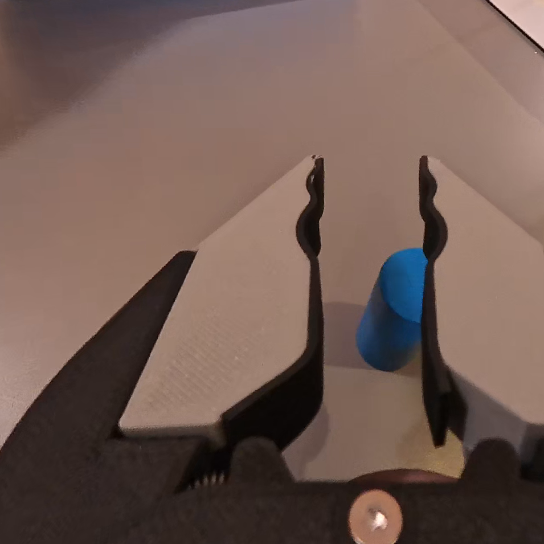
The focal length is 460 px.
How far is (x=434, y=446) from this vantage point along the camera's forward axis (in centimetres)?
19.3

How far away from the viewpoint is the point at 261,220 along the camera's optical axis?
0.346ft

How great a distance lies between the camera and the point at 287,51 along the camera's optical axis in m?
0.306

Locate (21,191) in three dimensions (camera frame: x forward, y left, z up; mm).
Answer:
(256, 118, 44)

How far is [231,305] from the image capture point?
8.7 centimetres

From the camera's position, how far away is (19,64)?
297 millimetres

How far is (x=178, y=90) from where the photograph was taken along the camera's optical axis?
0.288m

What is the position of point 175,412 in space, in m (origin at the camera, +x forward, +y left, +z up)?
(0.072, 0.012, -0.018)

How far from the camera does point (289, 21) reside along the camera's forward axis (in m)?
0.321

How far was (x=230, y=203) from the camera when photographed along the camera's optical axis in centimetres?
25.0

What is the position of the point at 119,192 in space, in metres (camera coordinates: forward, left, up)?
(0.254, 0.074, 0.044)

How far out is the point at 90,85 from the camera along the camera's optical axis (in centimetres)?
29.0
